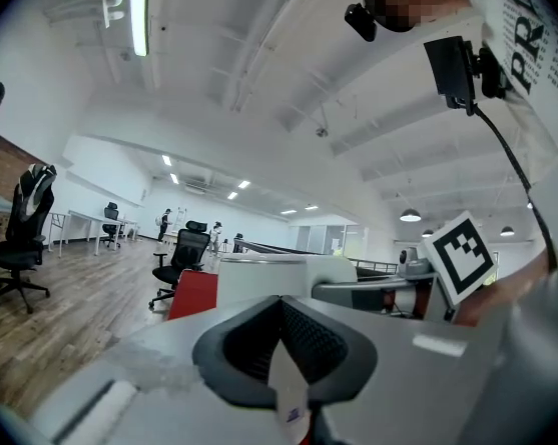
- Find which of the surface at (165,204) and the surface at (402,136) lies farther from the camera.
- The surface at (165,204).
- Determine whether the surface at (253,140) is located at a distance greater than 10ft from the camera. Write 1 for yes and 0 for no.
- 0
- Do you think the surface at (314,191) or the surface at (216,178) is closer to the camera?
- The surface at (314,191).
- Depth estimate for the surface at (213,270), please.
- 11.5ft.
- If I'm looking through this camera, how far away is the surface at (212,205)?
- 16.4ft.
